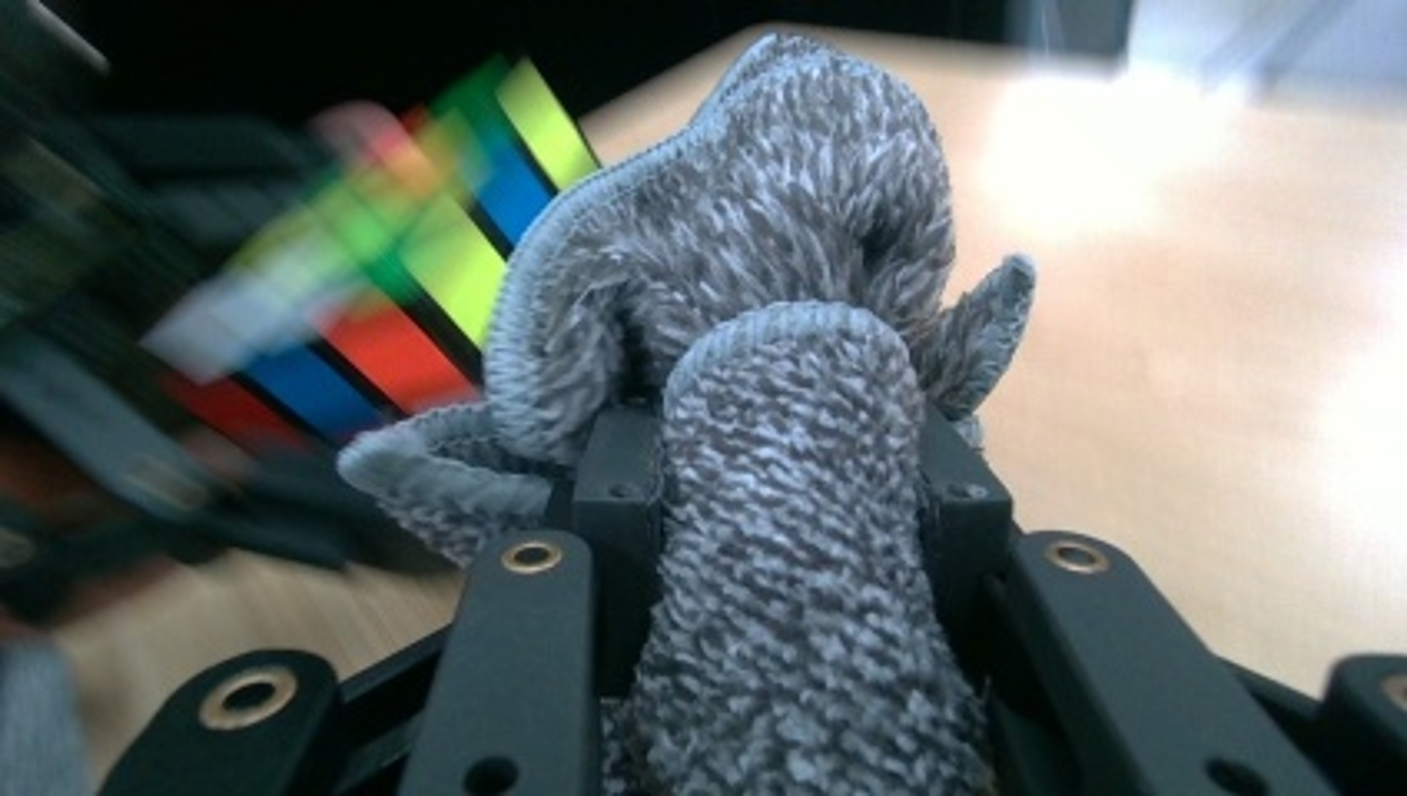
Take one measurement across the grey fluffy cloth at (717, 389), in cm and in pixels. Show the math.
Physical span ≈ 7.5 cm
Opposite edges: (556, 199), (965, 683)
Span in pixels = √((965 - 556)² + (683 - 199)²) = 634 px
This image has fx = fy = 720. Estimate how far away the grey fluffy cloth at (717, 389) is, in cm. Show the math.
Depth = focal length · physical span / span in pixels = 720 · 7.5 / 634 = 8.5 cm
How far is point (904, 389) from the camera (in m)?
0.086
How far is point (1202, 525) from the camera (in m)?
0.220
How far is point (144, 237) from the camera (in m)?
0.137
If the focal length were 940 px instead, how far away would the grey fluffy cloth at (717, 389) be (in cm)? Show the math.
Depth = focal length · physical span / span in pixels = 940 · 7.5 / 634 = 11.1 cm
